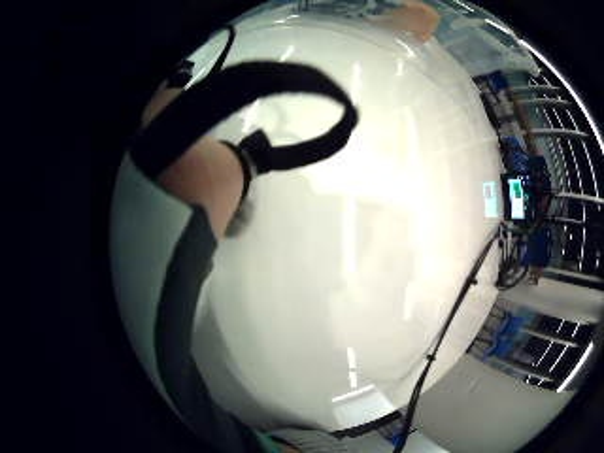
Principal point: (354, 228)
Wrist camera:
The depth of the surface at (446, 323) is 17 cm.
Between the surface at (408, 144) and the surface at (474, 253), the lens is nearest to the surface at (408, 144).
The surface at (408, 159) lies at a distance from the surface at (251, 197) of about 12 cm.
